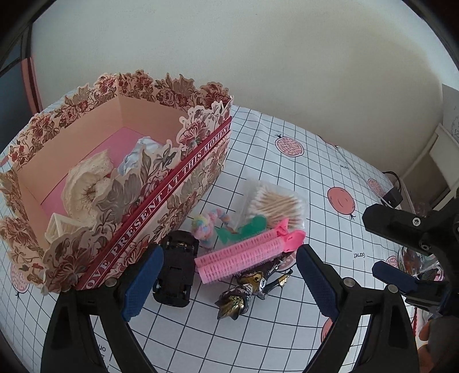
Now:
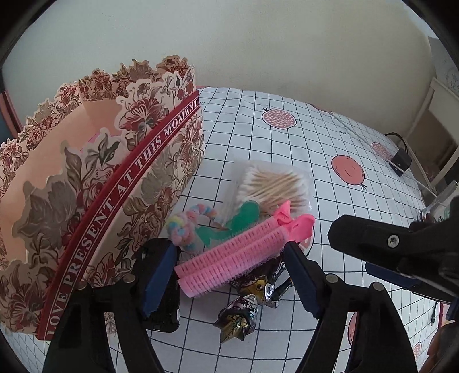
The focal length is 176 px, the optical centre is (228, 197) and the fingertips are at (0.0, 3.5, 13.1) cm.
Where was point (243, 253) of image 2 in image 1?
[249, 253]
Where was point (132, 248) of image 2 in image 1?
[161, 235]
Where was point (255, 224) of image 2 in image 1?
[260, 233]
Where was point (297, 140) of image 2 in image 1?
[302, 168]
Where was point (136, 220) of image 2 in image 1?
[171, 213]
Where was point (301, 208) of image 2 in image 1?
[296, 225]
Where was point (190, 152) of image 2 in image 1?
[215, 166]
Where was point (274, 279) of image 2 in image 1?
[267, 276]
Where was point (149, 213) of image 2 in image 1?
[179, 210]
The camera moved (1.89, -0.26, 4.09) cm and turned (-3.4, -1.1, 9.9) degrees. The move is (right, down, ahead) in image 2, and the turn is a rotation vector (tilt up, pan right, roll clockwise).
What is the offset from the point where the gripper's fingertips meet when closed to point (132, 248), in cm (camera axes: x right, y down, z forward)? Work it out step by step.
Same point in image 1: (161, 235)
Lens distortion: too large to triangulate
Estimated depth ~ 11.4 cm
Right of the camera ~ -7.2 cm
Down from the camera ~ 3.9 cm
Offset = (right, down, depth) - fingertips = (-7.2, 3.9, 11.4) - (0.0, 3.5, 13.1) = (-7.2, 0.4, -1.7) cm
Would the fingertips close on that exact spot? no
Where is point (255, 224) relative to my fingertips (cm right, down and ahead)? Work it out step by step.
Same point in image 1: (260, 233)
Lens distortion: small
Without the rotation = (260, 233) rotated by (3.4, 1.1, -9.9) degrees = (268, 216)
Disparity in x = 268 - 255 = 13 px
Pixels from centre = 268 - 228 = 40 px
Depth = (focal length * move right - pixels from centre * move ahead) / disparity = (176 * 1.89 - 40 * 4.09) / 13 = (332.64 - 163.6) / 13 = 169.04 / 13 = 13.0 cm
Right of the camera = (x - centre x) * depth / focal length = (255 - 228) * 13.0 / 176 = 2.0 cm
Down from the camera = (y - centre y) * depth / focal length = (224 - 197) * 13.0 / 176 = 2.0 cm
Offset = (right, down, depth) - fingertips = (2.0, 2.0, 13.0) - (0.0, 3.5, 13.1) = (2.0, -1.5, -0.1) cm
Would the fingertips close on that exact spot? maybe
